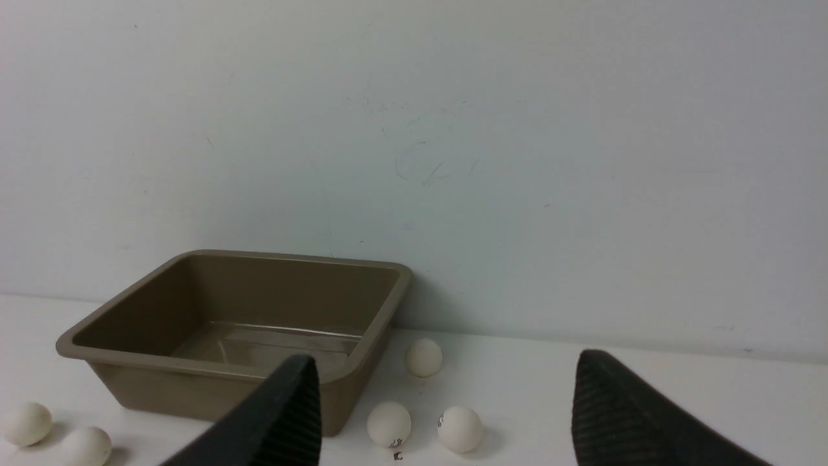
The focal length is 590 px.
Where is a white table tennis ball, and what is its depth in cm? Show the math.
Location: (389, 418)
Opposite edges: (367, 425), (411, 425)
Apparent size = 411 - 367 = 44 px
Actual size ~ 3.9 cm
Depth = focal length * actual size / apparent size = 590 * 3.9 / 44 = 52.3 cm
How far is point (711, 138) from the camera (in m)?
0.556
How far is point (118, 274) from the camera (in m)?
0.792
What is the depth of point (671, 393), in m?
0.588
